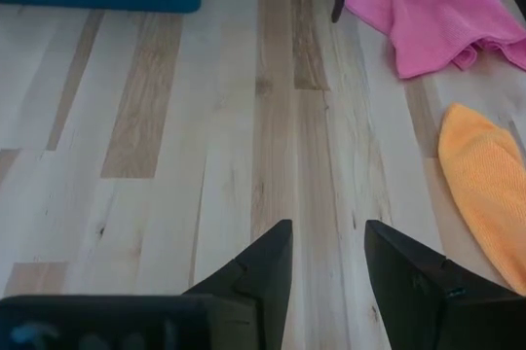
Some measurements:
hand lateral shift for the orange towel at (513, 214): 18 centimetres right.
TCP to the orange towel at (513, 214) along tool axis: 15 centimetres.
